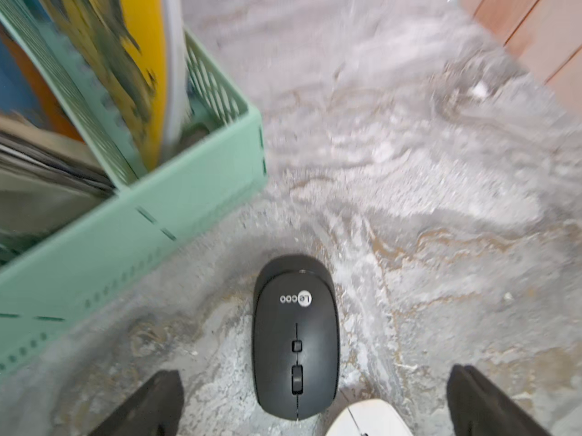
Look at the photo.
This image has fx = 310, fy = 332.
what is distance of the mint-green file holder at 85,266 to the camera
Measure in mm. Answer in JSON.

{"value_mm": 173}

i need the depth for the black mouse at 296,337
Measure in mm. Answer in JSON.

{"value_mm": 199}

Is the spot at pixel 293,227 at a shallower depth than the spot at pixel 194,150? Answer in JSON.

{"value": false}

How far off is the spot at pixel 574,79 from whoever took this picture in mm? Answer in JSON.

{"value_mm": 322}

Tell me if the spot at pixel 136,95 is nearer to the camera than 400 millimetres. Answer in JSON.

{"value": true}

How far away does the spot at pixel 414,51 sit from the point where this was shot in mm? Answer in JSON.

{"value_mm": 309}

